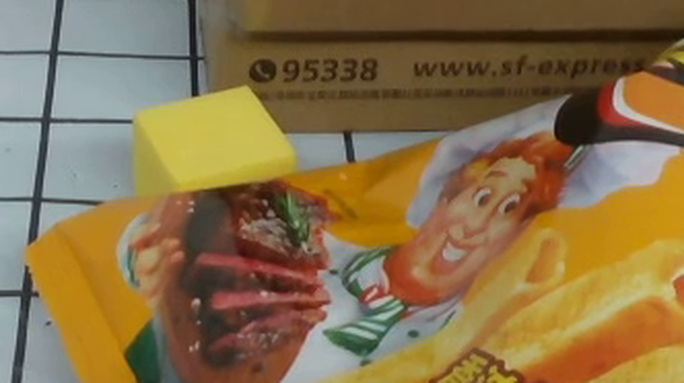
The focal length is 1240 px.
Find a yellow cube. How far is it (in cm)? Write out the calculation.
Pixel: (213, 141)
Endpoints: (134, 151), (278, 129)
Size in the image = √((278 - 134)² + (151 - 129)²) = 146 px
Real size ≈ 4.2 cm
Depth = focal length · real size / size in the image = 1240 · 4.2 / 146 = 35.7 cm
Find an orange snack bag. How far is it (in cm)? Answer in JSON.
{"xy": [371, 377], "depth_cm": 23.7}
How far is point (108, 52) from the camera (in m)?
0.45
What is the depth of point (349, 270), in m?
0.27
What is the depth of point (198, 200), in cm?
30.6
